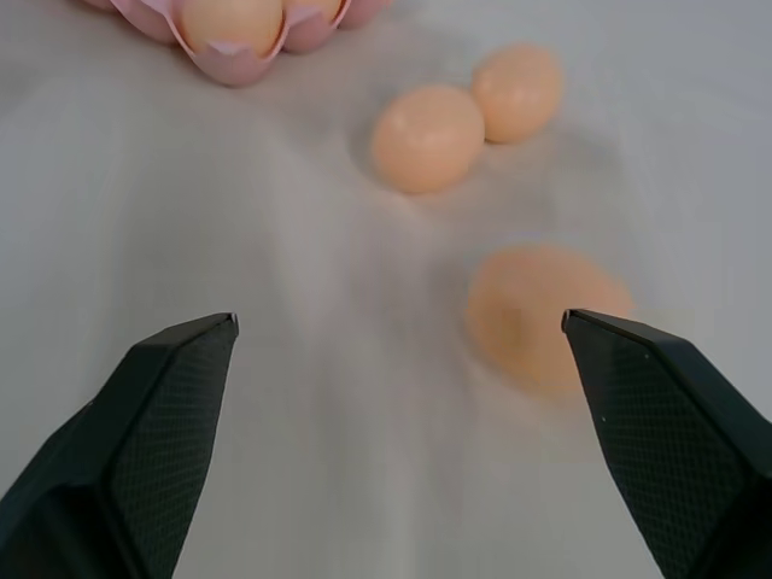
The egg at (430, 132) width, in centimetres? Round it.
About 5 cm.

